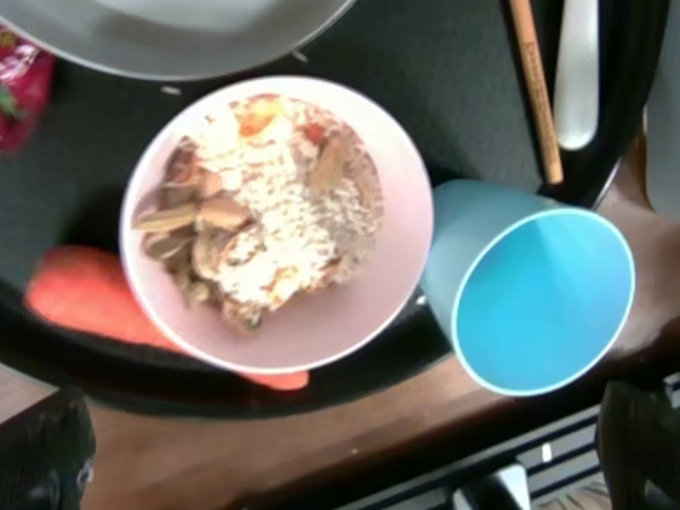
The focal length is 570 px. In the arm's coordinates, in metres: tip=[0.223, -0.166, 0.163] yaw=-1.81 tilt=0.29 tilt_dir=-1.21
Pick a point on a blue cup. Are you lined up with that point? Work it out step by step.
Blue cup: at (527, 279)
Spot straight below the gripper: (262, 195)
Gap right in the image: about 0.122 m
Gap up in the image: about -0.045 m
Image right, in the arm's axes = (cos(yaw), sin(yaw)) = (cos(-1.81), sin(-1.81)) = (-0.237, -0.972)
Image up, in the arm's axes = (-sin(yaw), cos(yaw)) = (0.972, -0.237)
Move = gap right * image right + gap up * image up = 0.122 * (-0.237, -0.972) + (-0.045) * (0.972, -0.237) = (-0.073, -0.108) m
Target = tip + move = (0.223, -0.166) + (-0.073, -0.108) = (0.150, -0.274) m
Distance to move = sqrt((-0.073)^2 + (-0.108)^2) = 0.130 m
Lined up (within 0.02 m)? 0.130 >= 0.02, so no
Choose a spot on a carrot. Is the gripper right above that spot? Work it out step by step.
Carrot: at (79, 291)
Spot straight below the gripper: (262, 195)
Gap right in the image: about -0.072 m
Gap up in the image: about -0.033 m
Image right, in the arm's axes = (cos(yaw), sin(yaw)) = (cos(-1.81), sin(-1.81)) = (-0.237, -0.972)
Image up, in the arm's axes = (-sin(yaw), cos(yaw)) = (0.972, -0.237)
Move = gap right * image right + gap up * image up = -0.072 * (-0.237, -0.972) + (-0.033) * (0.972, -0.237) = (-0.015, 0.078) m
Target = tip + move = (0.223, -0.166) + (-0.015, 0.078) = (0.208, -0.088) m
Distance to move = sqrt((-0.015)^2 + 0.078^2) = 0.079 m
Lined up (within 0.02 m)? 0.079 >= 0.02, so no
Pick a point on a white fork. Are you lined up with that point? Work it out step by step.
White fork: at (578, 56)
Spot straight below the gripper: (262, 195)
Gap right in the image: about 0.152 m
Gap up in the image: about 0.056 m
Image right, in the arm's axes = (cos(yaw), sin(yaw)) = (cos(-1.81), sin(-1.81)) = (-0.237, -0.972)
Image up, in the arm's axes = (-sin(yaw), cos(yaw)) = (0.972, -0.237)
Move = gap right * image right + gap up * image up = 0.152 * (-0.237, -0.972) + 0.056 * (0.972, -0.237) = (0.018, -0.161) m
Target = tip + move = (0.223, -0.166) + (0.018, -0.161) = (0.241, -0.327) m
Distance to move = sqrt(0.018^2 + (-0.161)^2) = 0.162 m
Lined up (within 0.02 m)? 0.162 >= 0.02, so no
